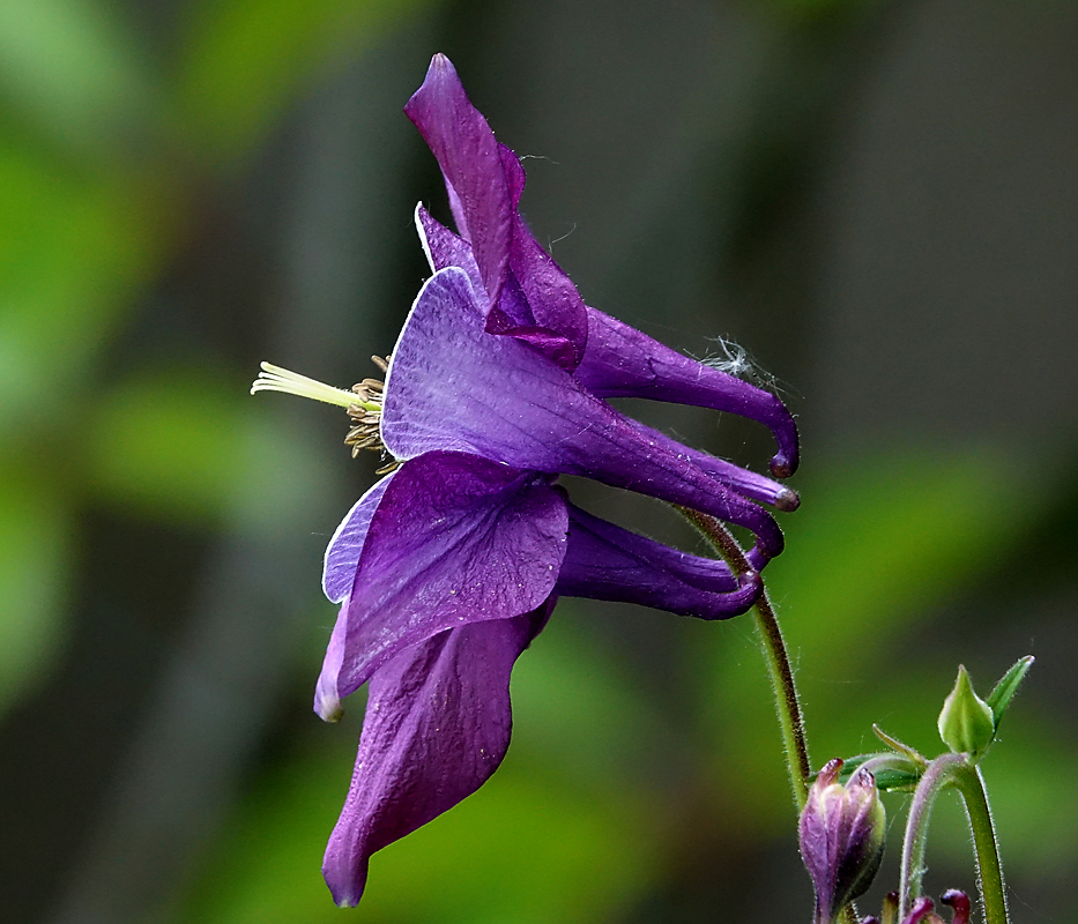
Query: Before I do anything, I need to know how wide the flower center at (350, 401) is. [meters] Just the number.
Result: 0.006
